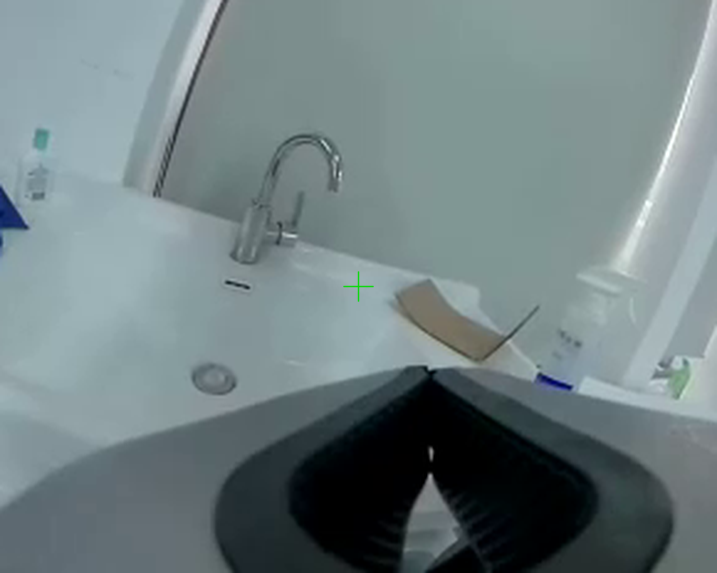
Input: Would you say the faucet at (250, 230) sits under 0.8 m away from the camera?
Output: yes
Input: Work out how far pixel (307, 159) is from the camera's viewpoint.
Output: approx. 0.859 m
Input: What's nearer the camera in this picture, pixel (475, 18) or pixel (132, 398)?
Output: pixel (132, 398)
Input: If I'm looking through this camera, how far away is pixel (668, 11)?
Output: approx. 0.808 m
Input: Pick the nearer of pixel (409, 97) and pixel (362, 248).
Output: pixel (409, 97)
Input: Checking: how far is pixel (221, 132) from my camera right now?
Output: approx. 0.799 m
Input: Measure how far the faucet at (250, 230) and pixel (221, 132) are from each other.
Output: approx. 0.315 m
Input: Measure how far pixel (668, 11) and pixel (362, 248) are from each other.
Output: approx. 1.408 m
